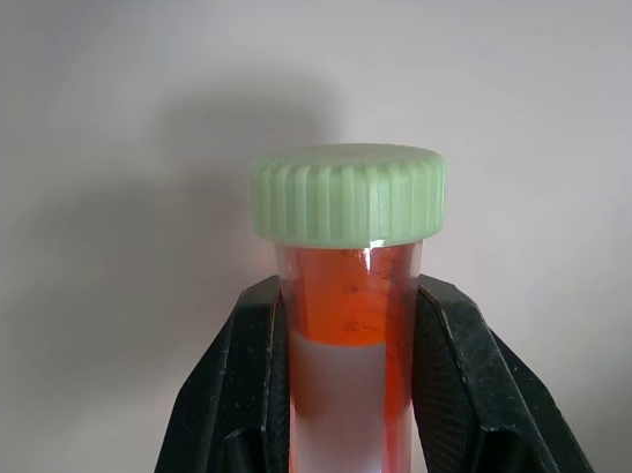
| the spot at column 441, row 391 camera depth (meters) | 0.07 |
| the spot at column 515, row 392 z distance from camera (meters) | 0.06 |
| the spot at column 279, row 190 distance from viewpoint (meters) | 0.07 |
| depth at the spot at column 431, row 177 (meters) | 0.08 |
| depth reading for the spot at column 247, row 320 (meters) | 0.08 |
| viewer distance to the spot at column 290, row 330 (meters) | 0.08 |
